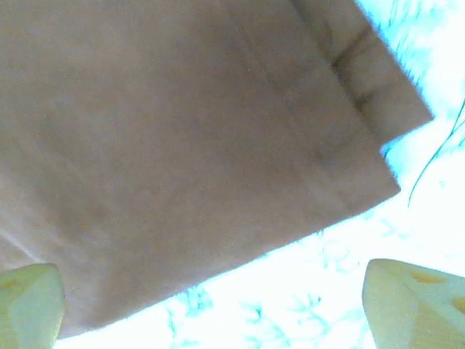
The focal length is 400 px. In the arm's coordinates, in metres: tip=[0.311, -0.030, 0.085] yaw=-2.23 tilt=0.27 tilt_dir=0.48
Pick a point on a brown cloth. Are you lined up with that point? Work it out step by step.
Brown cloth: pixel (116, 105)
Spot straight below the gripper: (255, 158)
Gap right in the picture ≈ -0.059 m
Gap up in the picture ≈ 0.020 m
Picture right, in the arm's axes = (cos(yaw), sin(yaw)) = (cos(-2.23), sin(-2.23)) = (-0.612, -0.790)
Picture up, in the arm's axes = (-sin(yaw), cos(yaw)) = (0.790, -0.612)
Move = gap right * picture right + gap up * picture up = -0.059 * (-0.612, -0.790) + 0.020 * (0.790, -0.612) = (0.052, 0.034) m
New position = tip + move = (0.311, -0.030) + (0.052, 0.034) = (0.363, 0.004) m
Length of the move = sqrt(0.052^2 + 0.034^2) = 0.062 m
Lined up (within 0.02 m)? 0.062 >= 0.02, so no
